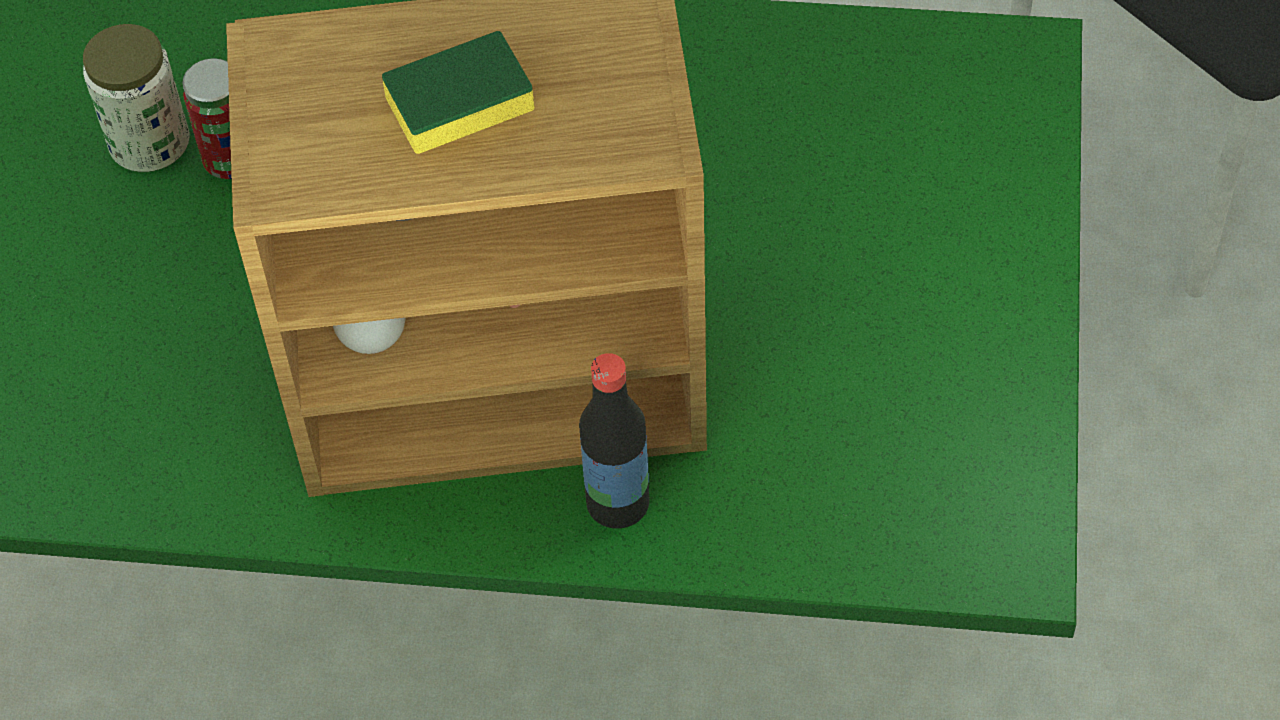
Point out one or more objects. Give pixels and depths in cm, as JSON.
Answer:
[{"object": "bottle", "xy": [614, 448], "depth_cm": 220.5}]

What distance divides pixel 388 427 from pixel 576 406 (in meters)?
0.182

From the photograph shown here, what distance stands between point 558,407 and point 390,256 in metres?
0.307

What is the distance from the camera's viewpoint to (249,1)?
8.858 ft

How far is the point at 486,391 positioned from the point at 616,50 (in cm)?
34.9

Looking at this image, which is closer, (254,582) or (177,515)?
(177,515)

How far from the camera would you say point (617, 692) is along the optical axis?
314.4 cm

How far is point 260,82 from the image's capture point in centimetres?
207.5

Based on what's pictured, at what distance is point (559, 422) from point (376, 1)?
593 millimetres

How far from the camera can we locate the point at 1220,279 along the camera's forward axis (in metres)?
3.468

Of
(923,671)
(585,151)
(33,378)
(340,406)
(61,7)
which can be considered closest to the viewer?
(585,151)

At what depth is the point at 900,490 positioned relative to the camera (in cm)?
233.7

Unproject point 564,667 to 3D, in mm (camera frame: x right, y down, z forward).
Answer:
(-97, 394, 3165)

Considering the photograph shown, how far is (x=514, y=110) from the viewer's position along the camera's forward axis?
6.683 ft

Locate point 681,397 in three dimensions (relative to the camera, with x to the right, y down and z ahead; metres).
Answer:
(0.040, 0.036, 2.384)

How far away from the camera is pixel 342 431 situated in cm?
237.4

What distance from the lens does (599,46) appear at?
208.6 cm

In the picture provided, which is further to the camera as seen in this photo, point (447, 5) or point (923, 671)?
point (923, 671)
